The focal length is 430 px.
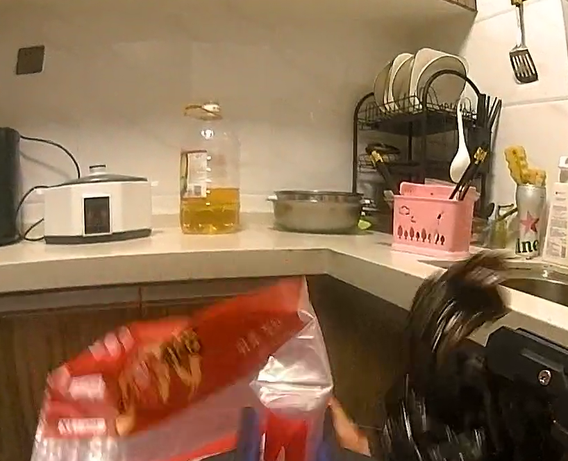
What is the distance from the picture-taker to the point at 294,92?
133.8 cm

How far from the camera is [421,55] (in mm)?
1050

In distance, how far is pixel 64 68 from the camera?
1.105 m

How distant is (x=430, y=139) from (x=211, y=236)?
746 millimetres

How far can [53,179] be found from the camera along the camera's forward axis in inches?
43.61

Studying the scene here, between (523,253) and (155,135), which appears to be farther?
(155,135)

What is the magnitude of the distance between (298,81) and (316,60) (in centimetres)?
10.3

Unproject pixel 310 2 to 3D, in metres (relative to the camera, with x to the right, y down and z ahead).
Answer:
(0.077, -0.733, 1.227)

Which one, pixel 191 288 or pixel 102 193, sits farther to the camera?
pixel 102 193

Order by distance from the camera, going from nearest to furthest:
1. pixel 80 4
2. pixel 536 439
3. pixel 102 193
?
pixel 536 439 → pixel 102 193 → pixel 80 4

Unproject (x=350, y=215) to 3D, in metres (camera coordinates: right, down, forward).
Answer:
(0.179, -0.043, 1.160)

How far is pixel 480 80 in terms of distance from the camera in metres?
1.140

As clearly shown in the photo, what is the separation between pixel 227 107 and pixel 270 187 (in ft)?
0.924

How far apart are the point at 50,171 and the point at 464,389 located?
1234 millimetres

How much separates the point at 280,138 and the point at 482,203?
0.634 metres

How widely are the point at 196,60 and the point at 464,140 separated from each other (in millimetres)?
800

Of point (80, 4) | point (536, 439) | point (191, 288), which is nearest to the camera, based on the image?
point (536, 439)

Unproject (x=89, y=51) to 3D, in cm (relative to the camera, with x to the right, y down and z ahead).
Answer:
(-57.3, -56.5, 112.5)

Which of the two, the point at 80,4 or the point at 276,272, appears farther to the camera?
the point at 80,4

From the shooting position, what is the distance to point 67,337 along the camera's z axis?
0.659 metres

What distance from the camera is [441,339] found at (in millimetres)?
158

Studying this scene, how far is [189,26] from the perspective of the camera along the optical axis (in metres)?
1.216

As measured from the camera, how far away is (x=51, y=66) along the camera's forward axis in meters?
1.091
